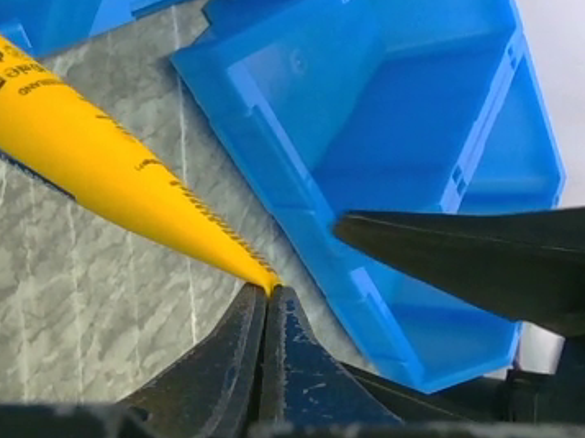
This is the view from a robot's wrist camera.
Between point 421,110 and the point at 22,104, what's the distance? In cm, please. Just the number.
34.7

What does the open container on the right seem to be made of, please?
It looks like plastic.

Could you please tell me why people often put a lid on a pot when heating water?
A lid traps heat and steam, so the water boils sooner and less energy is wasted.

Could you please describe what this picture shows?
A gripper's dark jaws are at the end of a yellow item with printed text, above a grey patterned surface with a blue container alongside.

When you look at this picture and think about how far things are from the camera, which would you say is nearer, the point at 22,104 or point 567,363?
point at 22,104

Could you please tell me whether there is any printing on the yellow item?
Yes, there is printing on it.

